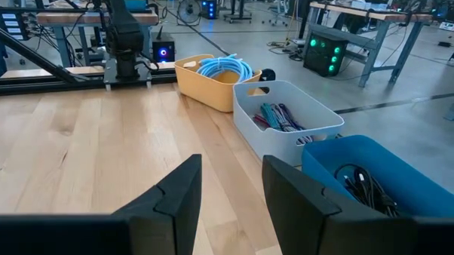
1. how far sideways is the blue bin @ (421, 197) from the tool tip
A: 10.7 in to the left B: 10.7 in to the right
B
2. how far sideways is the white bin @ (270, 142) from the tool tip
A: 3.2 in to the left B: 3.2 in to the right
B
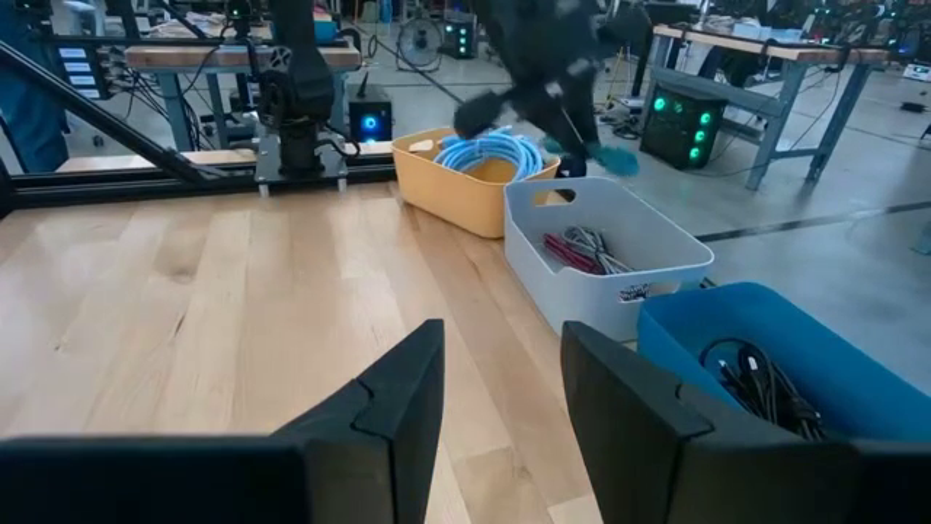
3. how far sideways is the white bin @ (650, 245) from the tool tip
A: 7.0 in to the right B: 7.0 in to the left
A
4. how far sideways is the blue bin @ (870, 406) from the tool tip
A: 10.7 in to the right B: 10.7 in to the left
A
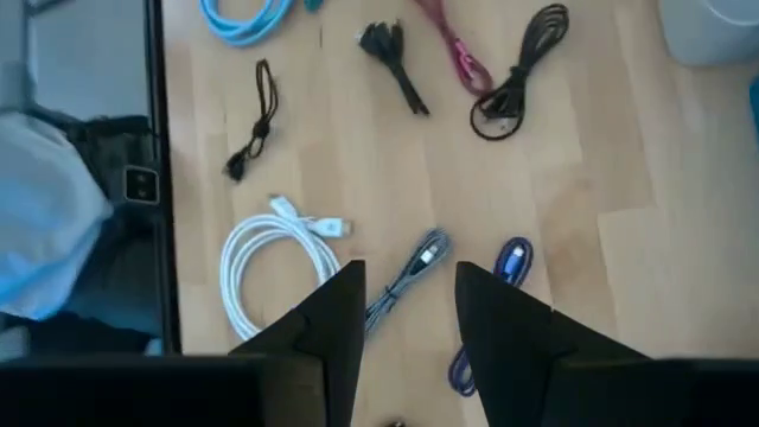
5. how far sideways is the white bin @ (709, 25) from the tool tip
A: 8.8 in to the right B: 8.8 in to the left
A
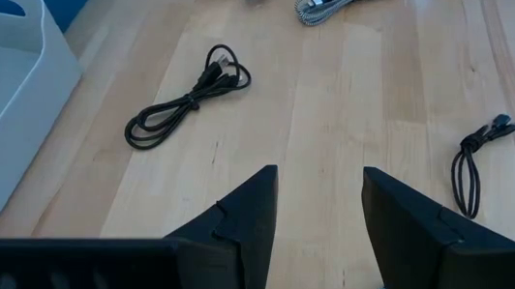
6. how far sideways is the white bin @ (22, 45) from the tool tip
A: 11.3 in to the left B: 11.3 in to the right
A
